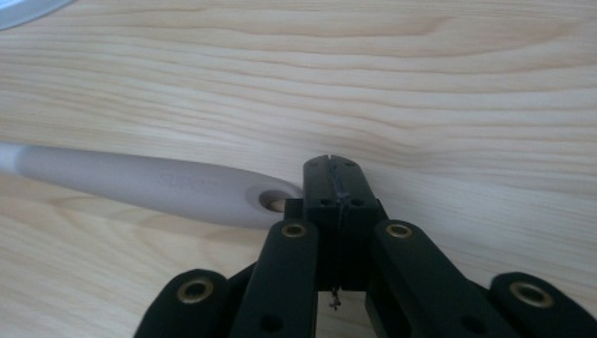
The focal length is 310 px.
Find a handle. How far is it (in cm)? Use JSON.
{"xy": [140, 183], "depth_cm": 12.7}
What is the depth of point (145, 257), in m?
0.117
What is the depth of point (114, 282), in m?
0.114
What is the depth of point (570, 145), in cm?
11.0
